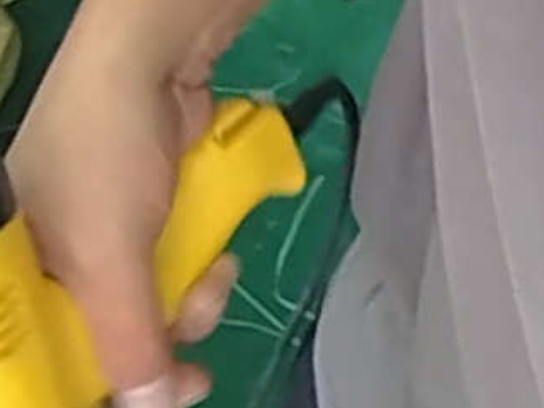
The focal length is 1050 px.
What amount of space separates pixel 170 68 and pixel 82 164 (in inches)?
1.93

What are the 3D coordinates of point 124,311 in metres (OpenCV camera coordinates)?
(-0.049, 0.036, 0.347)

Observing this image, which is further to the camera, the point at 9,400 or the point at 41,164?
the point at 41,164

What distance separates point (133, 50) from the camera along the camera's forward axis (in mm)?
341

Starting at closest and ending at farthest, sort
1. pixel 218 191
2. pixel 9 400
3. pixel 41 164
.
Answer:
pixel 9 400 → pixel 41 164 → pixel 218 191

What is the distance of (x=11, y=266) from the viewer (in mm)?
307

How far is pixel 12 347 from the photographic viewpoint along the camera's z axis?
310 millimetres

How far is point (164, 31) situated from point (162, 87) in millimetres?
19

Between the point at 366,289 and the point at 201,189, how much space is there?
0.128 meters

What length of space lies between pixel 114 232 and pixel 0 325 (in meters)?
0.054

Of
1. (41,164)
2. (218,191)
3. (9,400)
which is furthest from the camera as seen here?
(218,191)

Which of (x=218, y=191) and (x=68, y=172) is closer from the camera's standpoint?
(x=68, y=172)

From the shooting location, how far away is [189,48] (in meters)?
0.367

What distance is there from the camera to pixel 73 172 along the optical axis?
34.0 centimetres

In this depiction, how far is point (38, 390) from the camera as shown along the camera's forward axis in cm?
32.0

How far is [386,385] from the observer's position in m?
0.481

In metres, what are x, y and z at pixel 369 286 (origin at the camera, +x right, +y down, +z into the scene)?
(0.044, 0.037, 0.491)

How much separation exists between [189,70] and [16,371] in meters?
0.126

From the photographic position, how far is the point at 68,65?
34.8 cm

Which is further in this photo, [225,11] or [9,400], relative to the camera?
[225,11]

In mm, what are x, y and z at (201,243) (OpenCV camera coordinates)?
(-27, 15, 395)

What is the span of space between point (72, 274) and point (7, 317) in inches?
1.56

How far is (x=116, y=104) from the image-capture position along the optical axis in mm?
339
